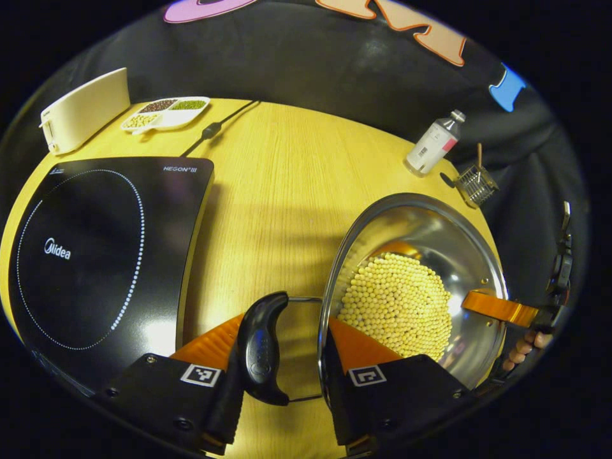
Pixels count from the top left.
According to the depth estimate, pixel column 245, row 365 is 7.7 cm from the camera.
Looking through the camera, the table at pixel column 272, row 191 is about 22.9 cm away.
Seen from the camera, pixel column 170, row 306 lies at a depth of 10.0 cm.
